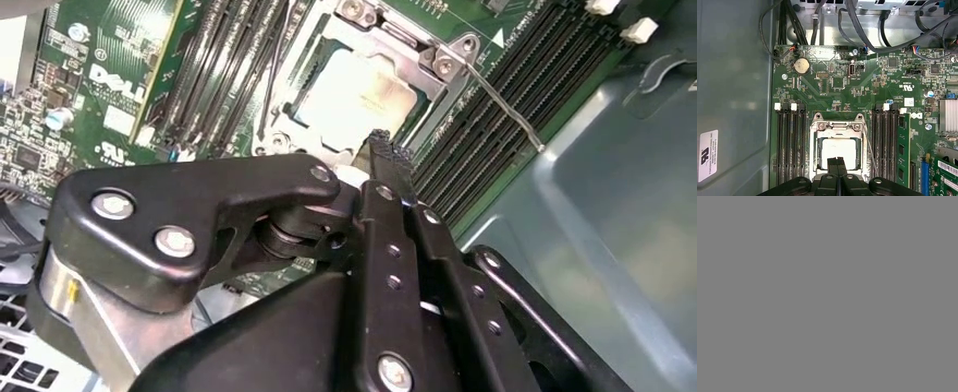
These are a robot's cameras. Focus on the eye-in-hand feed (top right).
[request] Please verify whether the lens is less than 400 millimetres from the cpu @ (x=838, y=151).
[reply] Yes.
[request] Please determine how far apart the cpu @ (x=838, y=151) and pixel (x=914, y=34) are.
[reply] 20.0 centimetres.
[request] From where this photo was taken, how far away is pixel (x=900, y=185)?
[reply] 10.1 centimetres.
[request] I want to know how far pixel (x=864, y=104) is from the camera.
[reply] 21.7 centimetres.
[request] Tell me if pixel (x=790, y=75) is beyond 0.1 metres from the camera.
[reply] Yes.
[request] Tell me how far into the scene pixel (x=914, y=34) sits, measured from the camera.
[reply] 23.4 centimetres.
